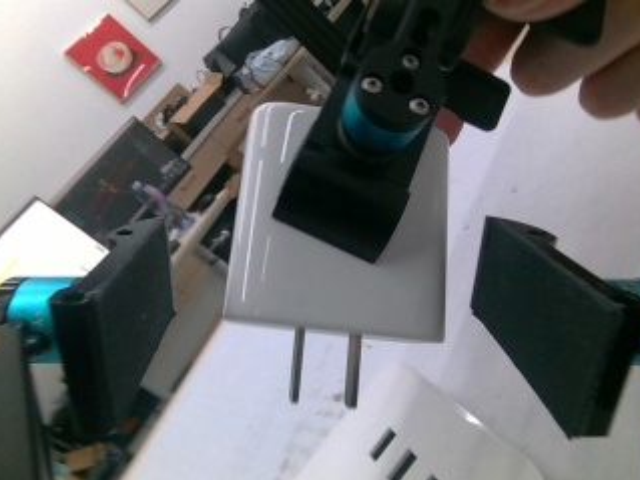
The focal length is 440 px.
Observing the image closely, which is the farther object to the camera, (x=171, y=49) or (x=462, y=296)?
(x=171, y=49)

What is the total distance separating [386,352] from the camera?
0.248 meters

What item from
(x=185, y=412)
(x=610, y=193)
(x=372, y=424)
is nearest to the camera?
(x=372, y=424)

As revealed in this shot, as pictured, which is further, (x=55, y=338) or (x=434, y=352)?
(x=434, y=352)

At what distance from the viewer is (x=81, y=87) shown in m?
2.862

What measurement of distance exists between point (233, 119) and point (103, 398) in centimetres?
294.3

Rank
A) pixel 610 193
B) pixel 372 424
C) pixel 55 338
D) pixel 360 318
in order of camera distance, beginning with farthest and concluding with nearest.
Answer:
pixel 610 193
pixel 372 424
pixel 360 318
pixel 55 338

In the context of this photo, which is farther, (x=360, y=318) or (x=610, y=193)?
(x=610, y=193)

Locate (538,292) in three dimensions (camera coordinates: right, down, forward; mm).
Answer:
(42, 10, 88)

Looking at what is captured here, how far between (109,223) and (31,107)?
169.6 cm

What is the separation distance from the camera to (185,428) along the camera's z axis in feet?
1.250

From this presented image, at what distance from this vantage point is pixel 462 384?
0.195m

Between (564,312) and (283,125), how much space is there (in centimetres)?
6.6

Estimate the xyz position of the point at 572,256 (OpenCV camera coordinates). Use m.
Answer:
(0.110, 0.007, 0.198)

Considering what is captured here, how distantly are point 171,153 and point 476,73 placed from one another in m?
1.877

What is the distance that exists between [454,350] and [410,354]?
0.027 m

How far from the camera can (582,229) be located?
20.3cm

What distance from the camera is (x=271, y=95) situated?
285.1cm

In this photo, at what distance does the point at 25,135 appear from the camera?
267.5cm

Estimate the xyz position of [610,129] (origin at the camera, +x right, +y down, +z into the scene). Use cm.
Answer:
(14.7, -5.6, 23.2)

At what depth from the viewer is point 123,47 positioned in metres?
3.016

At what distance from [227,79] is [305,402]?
10.021 ft

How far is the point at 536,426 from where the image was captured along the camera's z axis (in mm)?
160
